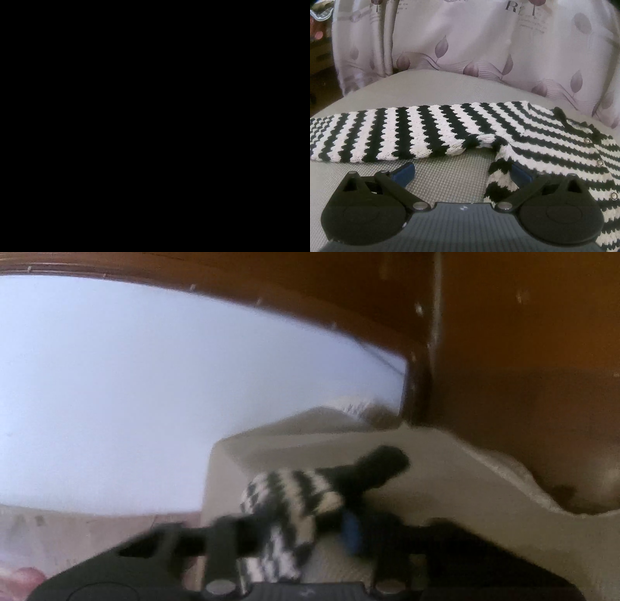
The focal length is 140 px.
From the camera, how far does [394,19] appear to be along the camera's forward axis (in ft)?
1.216

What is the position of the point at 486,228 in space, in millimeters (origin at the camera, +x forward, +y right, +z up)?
(44, 9, -38)

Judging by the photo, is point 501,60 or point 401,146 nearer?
point 401,146

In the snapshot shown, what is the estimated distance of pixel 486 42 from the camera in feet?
1.380

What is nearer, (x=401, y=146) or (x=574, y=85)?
(x=401, y=146)

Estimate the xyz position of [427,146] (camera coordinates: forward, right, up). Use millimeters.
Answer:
(176, -45, -23)

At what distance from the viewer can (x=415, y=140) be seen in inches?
7.22

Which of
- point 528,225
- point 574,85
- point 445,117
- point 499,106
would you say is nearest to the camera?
point 528,225

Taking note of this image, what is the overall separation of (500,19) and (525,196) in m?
0.497

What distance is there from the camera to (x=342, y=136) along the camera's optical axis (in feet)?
0.530

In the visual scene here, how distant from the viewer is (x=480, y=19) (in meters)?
0.379

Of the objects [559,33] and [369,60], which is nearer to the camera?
[559,33]

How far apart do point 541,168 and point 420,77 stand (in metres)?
0.438

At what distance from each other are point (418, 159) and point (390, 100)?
200 millimetres

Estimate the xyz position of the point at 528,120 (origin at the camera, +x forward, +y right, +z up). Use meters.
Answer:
(0.272, 0.134, 0.016)

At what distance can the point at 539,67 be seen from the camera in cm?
39.4

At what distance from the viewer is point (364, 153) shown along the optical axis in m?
0.147

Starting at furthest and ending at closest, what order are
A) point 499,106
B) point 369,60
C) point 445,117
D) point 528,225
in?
point 369,60, point 499,106, point 445,117, point 528,225

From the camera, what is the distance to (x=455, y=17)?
395 millimetres

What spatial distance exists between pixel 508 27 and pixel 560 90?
28.6 cm

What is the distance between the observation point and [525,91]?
45.7cm

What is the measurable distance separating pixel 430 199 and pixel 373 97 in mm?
301

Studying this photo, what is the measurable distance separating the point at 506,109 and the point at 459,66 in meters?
0.298
